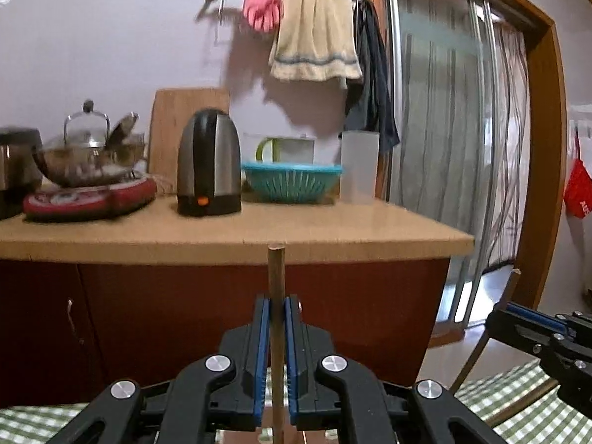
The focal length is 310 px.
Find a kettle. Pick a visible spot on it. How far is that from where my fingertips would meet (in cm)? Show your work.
Where the fingertips would meet: pixel (276, 308), depth ~ 13.1 cm
Kettle: pixel (210, 172), depth ~ 59.9 cm
Forward = object depth - fingertip depth = 59.9 - 13.1 = 46.8 cm
Right of the fingertips ~ -13.5 cm
Down from the fingertips ~ -15.0 cm
Total distance = sqrt(forward**2 + right**2 + down**2) = sqrt(46.8**2 + (-13.5)**2 + (-15.0)**2) = 51.0 cm
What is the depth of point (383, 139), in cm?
96.5
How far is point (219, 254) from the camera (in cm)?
47.1
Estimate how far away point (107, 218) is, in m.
0.58
